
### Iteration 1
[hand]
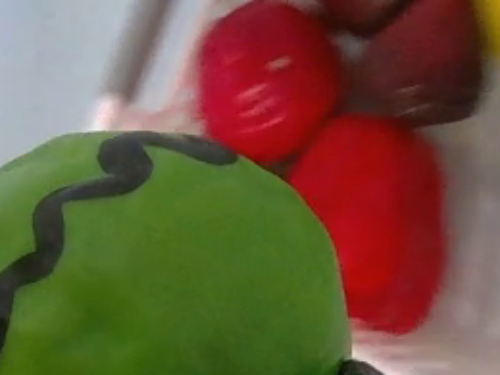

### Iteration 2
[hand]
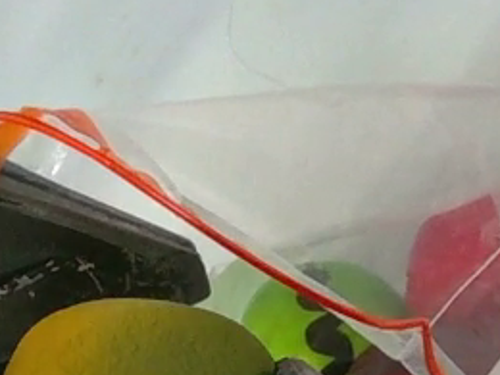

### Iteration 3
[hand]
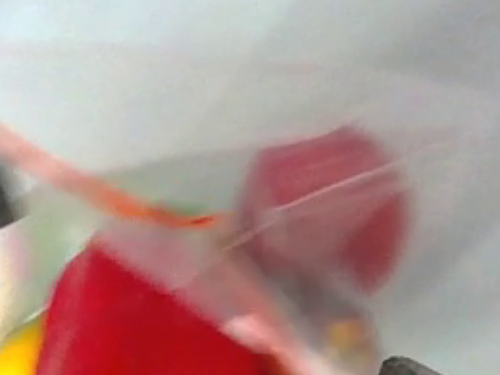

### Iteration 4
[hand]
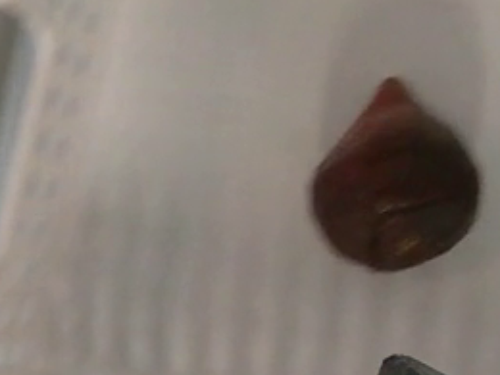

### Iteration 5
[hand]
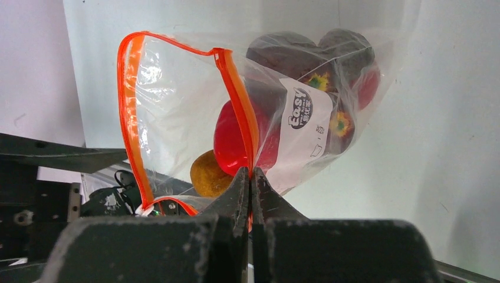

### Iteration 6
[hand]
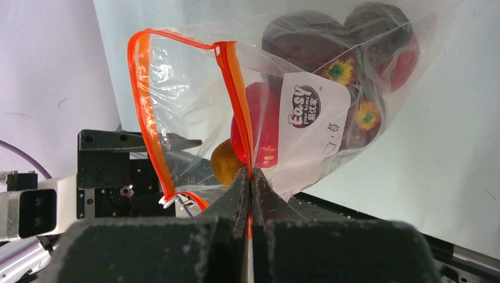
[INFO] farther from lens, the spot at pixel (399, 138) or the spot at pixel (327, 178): The spot at pixel (327, 178).
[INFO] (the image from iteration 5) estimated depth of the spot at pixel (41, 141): 9.4 in.
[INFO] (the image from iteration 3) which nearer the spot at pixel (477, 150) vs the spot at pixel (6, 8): The spot at pixel (477, 150).
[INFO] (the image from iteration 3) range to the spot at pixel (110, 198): 18.0 in.
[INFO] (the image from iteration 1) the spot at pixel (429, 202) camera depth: 14.0 in.
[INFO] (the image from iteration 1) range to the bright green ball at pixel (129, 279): 4.6 in.
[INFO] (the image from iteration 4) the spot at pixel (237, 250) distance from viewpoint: 11.8 in.
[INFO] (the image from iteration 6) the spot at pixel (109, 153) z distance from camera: 10.6 in.
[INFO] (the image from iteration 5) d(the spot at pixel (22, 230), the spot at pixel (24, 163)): 2.4 in.
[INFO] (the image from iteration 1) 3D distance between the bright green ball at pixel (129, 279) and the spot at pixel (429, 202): 10.0 in.
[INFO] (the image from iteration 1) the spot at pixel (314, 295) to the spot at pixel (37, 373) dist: 1.9 in.
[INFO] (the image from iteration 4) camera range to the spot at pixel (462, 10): 11.7 in.
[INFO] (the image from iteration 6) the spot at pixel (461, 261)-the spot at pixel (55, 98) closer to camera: The spot at pixel (461, 261).
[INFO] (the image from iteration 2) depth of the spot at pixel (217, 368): 5.3 in.
